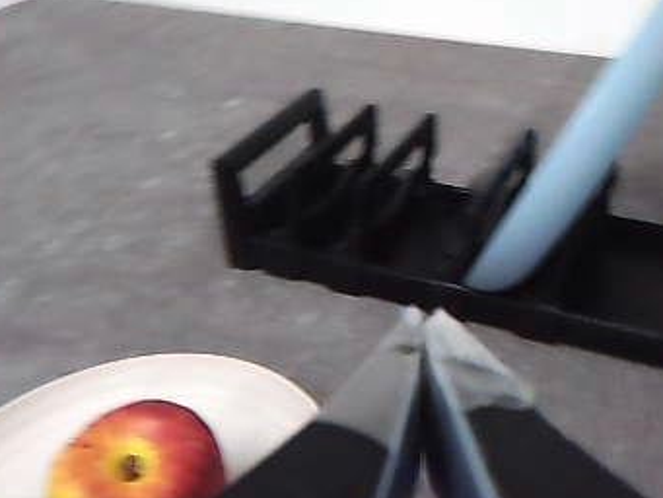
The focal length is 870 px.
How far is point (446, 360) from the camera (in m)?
0.113
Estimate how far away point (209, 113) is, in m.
0.762
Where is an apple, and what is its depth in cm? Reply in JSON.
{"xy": [148, 454], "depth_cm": 35.4}
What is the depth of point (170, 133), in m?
0.737
